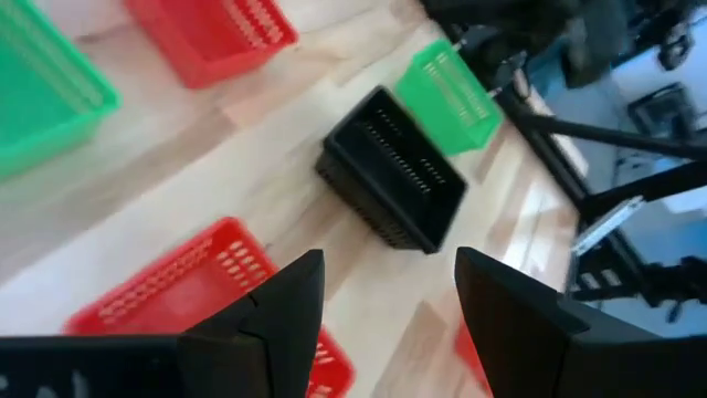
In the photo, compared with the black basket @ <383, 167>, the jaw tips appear lower.
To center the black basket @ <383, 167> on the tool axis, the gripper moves 21 millimeters to the right and 51 millimeters down.
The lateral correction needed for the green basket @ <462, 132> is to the right.
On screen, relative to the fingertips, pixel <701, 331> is lower.
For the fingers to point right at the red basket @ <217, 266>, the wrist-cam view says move down.
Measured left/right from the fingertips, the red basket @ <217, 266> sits 124 millimeters to the left.
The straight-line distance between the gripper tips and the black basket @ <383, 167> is 327 millimeters.
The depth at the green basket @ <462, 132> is 482 millimeters.
